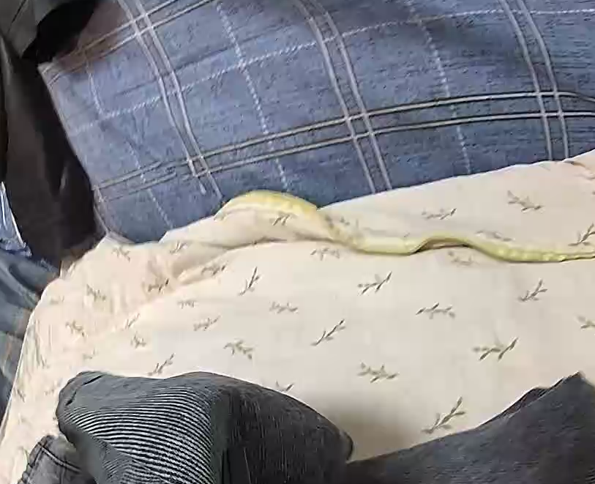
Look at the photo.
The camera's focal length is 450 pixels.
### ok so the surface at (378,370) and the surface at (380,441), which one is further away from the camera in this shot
The surface at (378,370) is more distant.

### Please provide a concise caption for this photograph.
A long, snake-like object lies across patterned fabrics.

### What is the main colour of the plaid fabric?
The plaid fabric is mainly blue.

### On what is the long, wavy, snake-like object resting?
It is resting on the cream fabric printed with small leafy sprigs.

